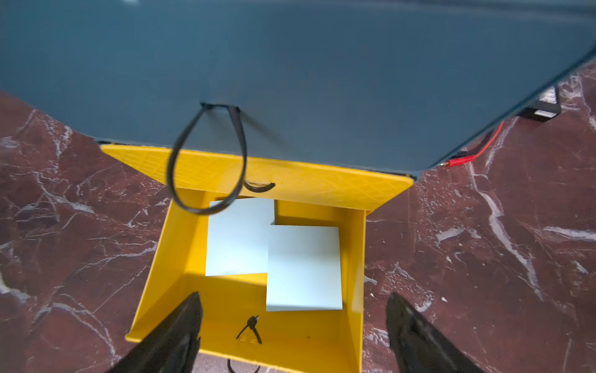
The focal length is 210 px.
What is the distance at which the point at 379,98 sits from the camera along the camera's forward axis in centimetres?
6.5

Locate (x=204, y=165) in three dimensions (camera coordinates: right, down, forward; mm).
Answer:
(-56, -11, 134)

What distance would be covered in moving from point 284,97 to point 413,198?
245 millimetres

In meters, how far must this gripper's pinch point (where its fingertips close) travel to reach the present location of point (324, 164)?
0.06

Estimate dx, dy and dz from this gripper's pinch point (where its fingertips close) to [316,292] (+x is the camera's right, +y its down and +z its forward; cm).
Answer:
(2.4, 5.2, 11.9)

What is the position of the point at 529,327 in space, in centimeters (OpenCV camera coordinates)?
(24.0, 13.6, 21.2)

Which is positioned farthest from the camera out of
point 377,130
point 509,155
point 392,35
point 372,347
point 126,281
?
point 509,155

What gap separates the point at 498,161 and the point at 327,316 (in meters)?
0.28

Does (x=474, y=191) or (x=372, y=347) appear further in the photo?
(x=474, y=191)

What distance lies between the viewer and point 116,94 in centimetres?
8.2

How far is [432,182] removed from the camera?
263 mm

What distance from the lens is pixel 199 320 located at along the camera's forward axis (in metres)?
0.09

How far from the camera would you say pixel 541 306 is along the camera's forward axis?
21.7 centimetres

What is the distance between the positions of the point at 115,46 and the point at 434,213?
301 mm

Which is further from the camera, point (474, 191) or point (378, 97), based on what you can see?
point (474, 191)

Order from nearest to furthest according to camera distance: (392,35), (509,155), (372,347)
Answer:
(392,35), (372,347), (509,155)

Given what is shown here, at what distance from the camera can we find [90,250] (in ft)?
0.83

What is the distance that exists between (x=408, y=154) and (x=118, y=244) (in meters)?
0.32

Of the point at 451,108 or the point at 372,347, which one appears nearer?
the point at 451,108

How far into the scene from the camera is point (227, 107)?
79 mm

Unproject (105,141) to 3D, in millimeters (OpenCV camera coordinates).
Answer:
(-110, -23, 123)

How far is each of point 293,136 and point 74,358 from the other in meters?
0.32

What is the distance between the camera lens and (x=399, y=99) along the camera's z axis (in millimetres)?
65

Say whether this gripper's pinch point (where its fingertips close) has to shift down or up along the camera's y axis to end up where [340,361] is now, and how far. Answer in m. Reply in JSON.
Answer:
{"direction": "down", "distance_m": 0.091}

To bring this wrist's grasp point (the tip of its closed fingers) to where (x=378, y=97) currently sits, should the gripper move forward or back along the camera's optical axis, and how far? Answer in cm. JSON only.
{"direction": "back", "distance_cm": 3.0}

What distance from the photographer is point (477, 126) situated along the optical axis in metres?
0.07

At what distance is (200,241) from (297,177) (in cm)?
17.5
